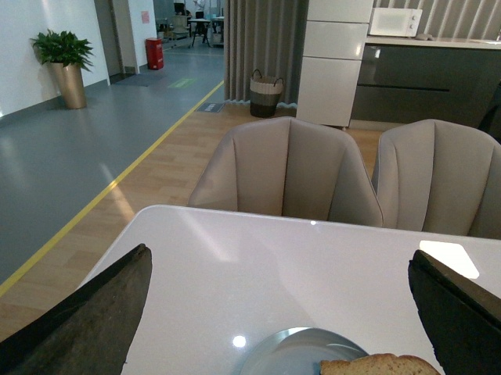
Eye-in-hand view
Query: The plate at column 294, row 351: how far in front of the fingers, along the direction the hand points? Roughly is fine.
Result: Approx. 19 cm.
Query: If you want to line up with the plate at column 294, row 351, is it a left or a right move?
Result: Going by the photo, right.
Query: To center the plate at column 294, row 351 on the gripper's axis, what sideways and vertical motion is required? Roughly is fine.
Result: It's 5 cm right and 34 cm down.
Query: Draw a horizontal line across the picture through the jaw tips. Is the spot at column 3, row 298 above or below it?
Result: In the picture, the spot at column 3, row 298 is below the jaw tips.
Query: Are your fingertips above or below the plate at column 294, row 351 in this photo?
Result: The fingertips appear above the plate at column 294, row 351 in the photo.
